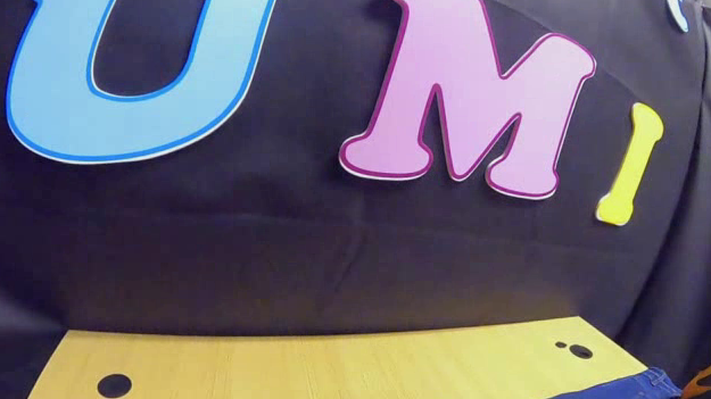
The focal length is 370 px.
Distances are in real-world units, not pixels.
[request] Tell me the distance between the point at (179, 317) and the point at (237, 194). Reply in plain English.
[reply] Best guess: 22.1 centimeters.
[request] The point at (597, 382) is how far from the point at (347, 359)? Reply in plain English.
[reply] roughly 47.1 centimeters
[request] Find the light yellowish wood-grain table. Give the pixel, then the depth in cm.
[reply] (352, 373), 45.1 centimeters
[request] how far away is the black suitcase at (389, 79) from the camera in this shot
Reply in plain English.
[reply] I don't see any black suitcase in this image.
